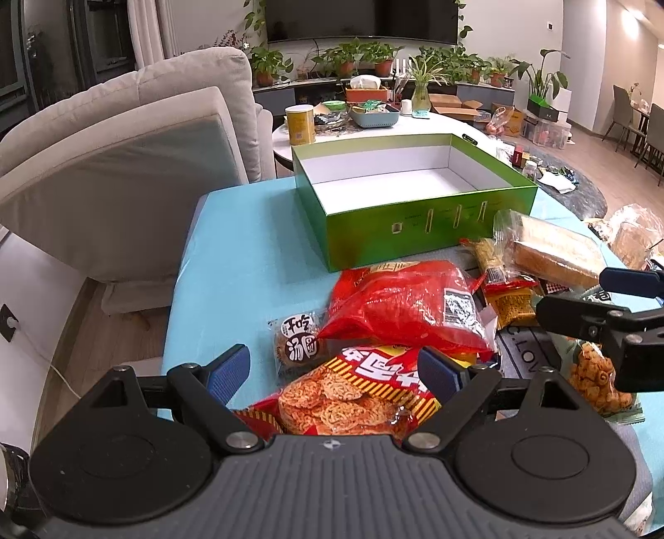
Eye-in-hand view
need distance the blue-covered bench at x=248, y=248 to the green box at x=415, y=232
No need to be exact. 19 centimetres
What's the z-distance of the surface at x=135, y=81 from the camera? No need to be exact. 37 centimetres
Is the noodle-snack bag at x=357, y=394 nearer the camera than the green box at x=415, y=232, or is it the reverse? The noodle-snack bag
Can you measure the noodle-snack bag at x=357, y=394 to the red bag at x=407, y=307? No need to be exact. 7 centimetres
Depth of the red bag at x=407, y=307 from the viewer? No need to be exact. 20 centimetres
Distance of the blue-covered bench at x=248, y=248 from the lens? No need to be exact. 36 centimetres
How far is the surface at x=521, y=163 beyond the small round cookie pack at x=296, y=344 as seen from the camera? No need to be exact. 71 centimetres
